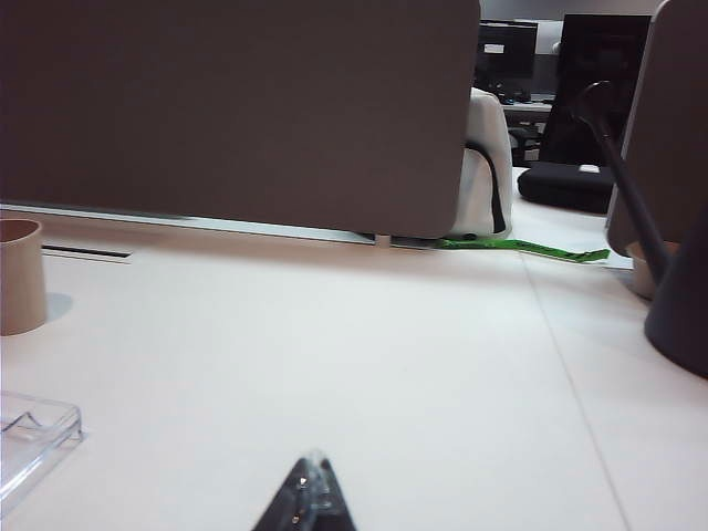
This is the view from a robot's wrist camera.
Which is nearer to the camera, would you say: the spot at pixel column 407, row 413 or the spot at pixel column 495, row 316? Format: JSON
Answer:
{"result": "spot at pixel column 407, row 413"}
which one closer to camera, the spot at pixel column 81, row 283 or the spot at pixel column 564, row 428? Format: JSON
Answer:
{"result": "spot at pixel column 564, row 428"}
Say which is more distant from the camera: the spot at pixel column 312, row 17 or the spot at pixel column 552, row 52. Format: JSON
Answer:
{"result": "spot at pixel column 552, row 52"}
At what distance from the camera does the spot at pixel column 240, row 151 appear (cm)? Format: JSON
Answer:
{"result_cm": 71.4}
